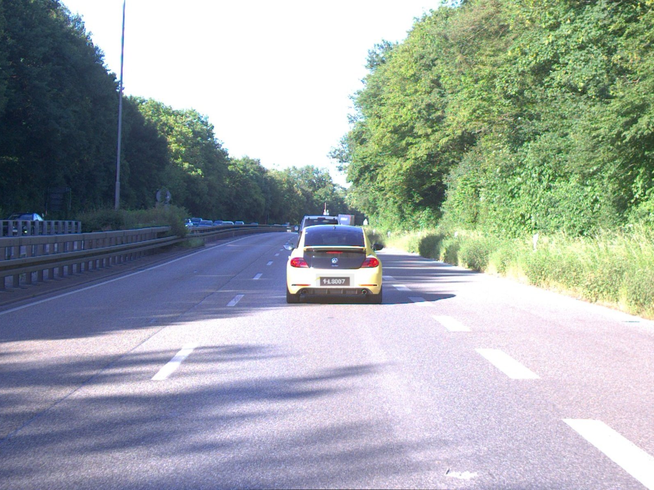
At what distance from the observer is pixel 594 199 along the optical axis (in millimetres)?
45462

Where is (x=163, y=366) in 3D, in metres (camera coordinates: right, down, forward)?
(-1.72, 1.27, 14.78)

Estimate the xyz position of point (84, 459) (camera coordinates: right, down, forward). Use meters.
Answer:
(-1.55, 1.37, 8.96)

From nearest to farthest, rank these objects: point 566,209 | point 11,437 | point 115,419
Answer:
point 11,437 < point 115,419 < point 566,209

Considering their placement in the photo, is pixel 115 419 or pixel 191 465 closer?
pixel 191 465

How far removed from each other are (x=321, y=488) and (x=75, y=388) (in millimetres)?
5199

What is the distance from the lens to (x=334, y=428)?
1041 centimetres

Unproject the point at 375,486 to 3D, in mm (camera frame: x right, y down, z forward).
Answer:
(281, 1403, 8166)

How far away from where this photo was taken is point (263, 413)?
11.2m

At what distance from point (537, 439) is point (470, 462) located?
3.45 ft

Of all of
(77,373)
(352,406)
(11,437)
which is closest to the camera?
(11,437)

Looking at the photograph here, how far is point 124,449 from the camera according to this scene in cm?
936

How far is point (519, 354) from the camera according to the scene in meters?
16.3

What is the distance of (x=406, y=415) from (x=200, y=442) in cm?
204

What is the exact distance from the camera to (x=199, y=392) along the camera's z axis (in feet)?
41.1

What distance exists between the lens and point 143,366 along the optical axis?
1468cm

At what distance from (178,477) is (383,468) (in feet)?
4.30

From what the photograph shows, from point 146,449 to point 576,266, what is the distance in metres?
22.0

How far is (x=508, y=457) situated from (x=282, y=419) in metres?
2.29

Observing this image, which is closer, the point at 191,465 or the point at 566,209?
the point at 191,465

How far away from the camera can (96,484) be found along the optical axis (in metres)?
8.32

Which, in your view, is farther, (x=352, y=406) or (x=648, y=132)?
(x=648, y=132)

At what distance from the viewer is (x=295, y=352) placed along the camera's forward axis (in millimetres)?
16451
